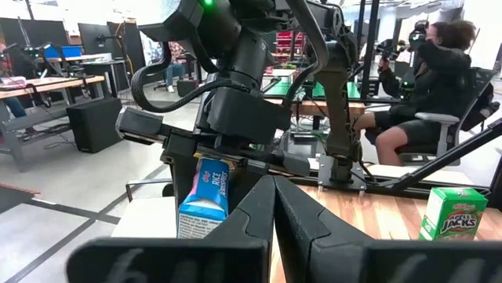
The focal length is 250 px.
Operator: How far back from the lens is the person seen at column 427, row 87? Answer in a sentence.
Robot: The image puts the person seen at column 427, row 87 at a depth of 5.2 feet.
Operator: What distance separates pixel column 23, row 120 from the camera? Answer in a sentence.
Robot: The distance from the camera to pixel column 23, row 120 comes out to 9.4 feet.
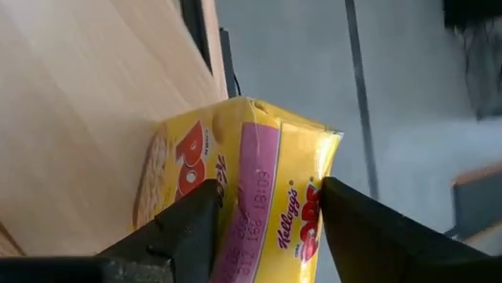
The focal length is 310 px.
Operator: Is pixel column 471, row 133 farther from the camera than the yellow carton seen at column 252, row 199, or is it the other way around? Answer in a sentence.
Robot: Between pixel column 471, row 133 and the yellow carton seen at column 252, row 199, the more distant from the lens is pixel column 471, row 133.
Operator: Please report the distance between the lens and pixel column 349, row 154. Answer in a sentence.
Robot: The distance from the camera to pixel column 349, row 154 comes out to 5.7 feet.
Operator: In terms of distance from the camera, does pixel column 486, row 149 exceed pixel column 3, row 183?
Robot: Yes.
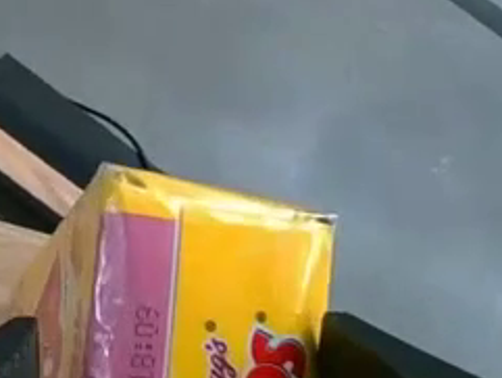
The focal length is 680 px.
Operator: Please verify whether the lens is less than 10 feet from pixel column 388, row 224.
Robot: Yes.
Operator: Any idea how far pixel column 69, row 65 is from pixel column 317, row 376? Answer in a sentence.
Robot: Pixel column 69, row 65 and pixel column 317, row 376 are 4.3 feet apart.
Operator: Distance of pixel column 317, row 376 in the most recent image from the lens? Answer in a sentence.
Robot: The camera sees pixel column 317, row 376 in the most recent image at a depth of 0.4 feet.
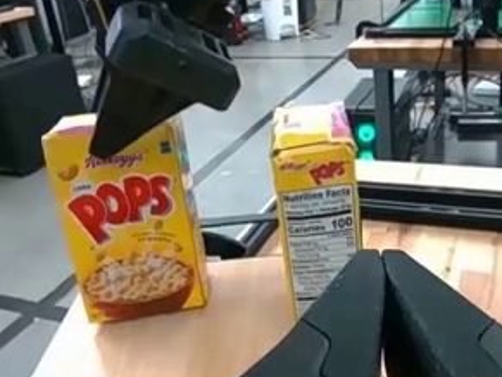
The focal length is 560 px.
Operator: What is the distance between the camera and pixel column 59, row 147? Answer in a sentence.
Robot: Pixel column 59, row 147 lies at roughly 1.1 feet from the camera.
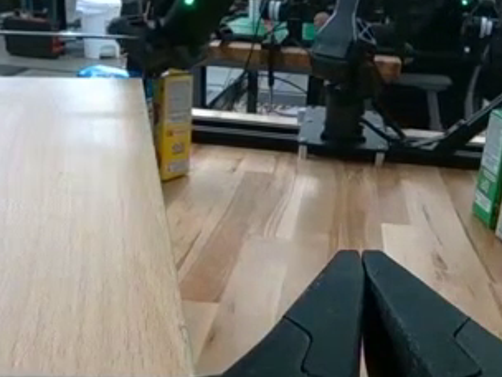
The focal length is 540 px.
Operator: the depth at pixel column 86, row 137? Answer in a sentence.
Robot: Relative to the camera, pixel column 86, row 137 sits at a depth of 1.0 feet.
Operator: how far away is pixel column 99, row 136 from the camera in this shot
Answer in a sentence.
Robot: In this image, the depth of pixel column 99, row 136 is roughly 1.0 feet.
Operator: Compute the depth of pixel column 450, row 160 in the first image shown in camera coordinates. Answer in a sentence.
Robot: Pixel column 450, row 160 in the first image shown is at a depth of 2.0 feet.
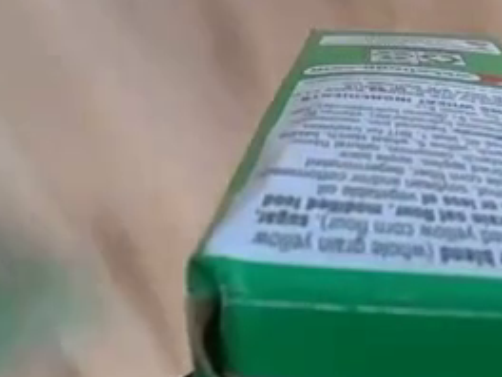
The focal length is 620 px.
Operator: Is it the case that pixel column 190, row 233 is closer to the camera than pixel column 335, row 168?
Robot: No.
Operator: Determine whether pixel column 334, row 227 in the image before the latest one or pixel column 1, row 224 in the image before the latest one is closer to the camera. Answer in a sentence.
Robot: Of pixel column 1, row 224 in the image before the latest one and pixel column 334, row 227 in the image before the latest one, the one nearer the lens is pixel column 1, row 224 in the image before the latest one.
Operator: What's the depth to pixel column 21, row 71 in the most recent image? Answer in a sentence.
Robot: The range from the camera to pixel column 21, row 71 in the most recent image is 1.1 feet.
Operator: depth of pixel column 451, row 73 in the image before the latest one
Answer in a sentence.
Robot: The distance from the camera to pixel column 451, row 73 in the image before the latest one comes out to 6.0 feet.
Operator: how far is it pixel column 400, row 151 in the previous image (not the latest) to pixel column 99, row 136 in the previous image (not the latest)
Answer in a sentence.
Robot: The actual distance between pixel column 400, row 151 in the previous image (not the latest) and pixel column 99, row 136 in the previous image (not the latest) is close to 1.7 feet.
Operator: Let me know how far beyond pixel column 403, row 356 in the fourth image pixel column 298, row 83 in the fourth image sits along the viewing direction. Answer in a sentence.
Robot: Relative to pixel column 403, row 356 in the fourth image, pixel column 298, row 83 in the fourth image is further back by 14.1 feet.
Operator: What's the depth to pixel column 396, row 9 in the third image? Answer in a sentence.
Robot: The camera is separated from pixel column 396, row 9 in the third image by 5.6 feet.
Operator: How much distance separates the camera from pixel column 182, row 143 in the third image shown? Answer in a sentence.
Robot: In camera coordinates, pixel column 182, row 143 in the third image shown has a depth of 4.5 feet.
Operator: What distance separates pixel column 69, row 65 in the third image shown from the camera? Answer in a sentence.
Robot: Relative to the camera, pixel column 69, row 65 in the third image shown sits at a depth of 4.4 feet.
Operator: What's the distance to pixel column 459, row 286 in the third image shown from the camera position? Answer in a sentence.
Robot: The distance from the camera to pixel column 459, row 286 in the third image shown is 4.9 feet.
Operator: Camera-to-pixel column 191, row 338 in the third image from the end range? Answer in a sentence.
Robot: Pixel column 191, row 338 in the third image from the end lies at roughly 1.1 feet from the camera.
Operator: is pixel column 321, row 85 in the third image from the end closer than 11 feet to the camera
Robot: No.
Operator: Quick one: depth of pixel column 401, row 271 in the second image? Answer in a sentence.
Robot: Along the camera's viewing axis, pixel column 401, row 271 in the second image is 0.2 feet out.
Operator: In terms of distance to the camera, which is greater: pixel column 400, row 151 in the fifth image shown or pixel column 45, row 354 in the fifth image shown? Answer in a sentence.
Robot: Between pixel column 45, row 354 in the fifth image shown and pixel column 400, row 151 in the fifth image shown, the one that lies farther from the camera is pixel column 400, row 151 in the fifth image shown.
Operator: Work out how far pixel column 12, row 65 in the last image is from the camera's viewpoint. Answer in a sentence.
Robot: From the lens, pixel column 12, row 65 in the last image is about 1.1 feet away.
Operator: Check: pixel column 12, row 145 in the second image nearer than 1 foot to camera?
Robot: Yes.
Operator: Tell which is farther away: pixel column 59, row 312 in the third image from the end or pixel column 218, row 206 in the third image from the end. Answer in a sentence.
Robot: Between pixel column 59, row 312 in the third image from the end and pixel column 218, row 206 in the third image from the end, the one lying at greater depth is pixel column 218, row 206 in the third image from the end.
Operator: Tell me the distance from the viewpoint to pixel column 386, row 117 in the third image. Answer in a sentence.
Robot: The estimated depth of pixel column 386, row 117 in the third image from the camera is 5.2 feet.
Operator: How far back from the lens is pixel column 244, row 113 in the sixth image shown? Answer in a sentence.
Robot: Seen from the camera, pixel column 244, row 113 in the sixth image shown lies at a depth of 1.0 feet.
